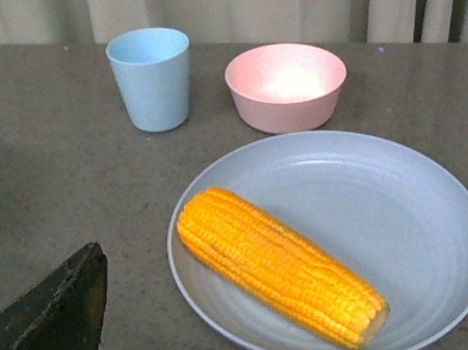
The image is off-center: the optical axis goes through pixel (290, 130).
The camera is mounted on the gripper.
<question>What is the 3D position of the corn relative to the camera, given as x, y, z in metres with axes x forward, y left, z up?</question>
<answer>0.376, 0.039, -0.071</answer>
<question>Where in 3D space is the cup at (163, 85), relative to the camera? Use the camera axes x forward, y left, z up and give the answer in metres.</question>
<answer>0.526, 0.118, 0.043</answer>
